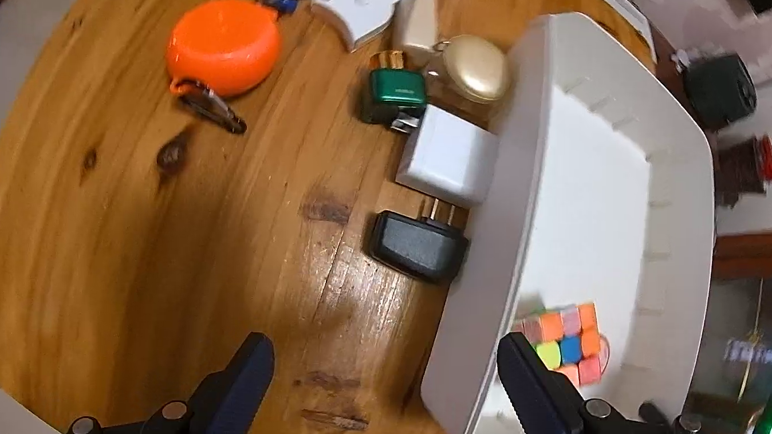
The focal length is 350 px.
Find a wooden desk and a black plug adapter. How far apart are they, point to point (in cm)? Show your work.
Wooden desk: at (113, 181), depth ≈ 18.7 cm
Black plug adapter: at (417, 248), depth ≈ 21.6 cm
Offset across the image ≈ 21.1 cm
Depth offset = 21.6 − 18.7 = 2.9 cm
Straight-line distance = √(offset across the image² + depth offset²) = √(21.1² + 2.9²) = 21.3 cm
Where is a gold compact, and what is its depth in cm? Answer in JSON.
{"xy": [478, 68], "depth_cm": 21.0}
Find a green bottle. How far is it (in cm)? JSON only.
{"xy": [394, 91], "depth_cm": 20.1}
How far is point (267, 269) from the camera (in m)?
0.214
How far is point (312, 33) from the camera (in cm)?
22.8
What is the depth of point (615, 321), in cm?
28.8
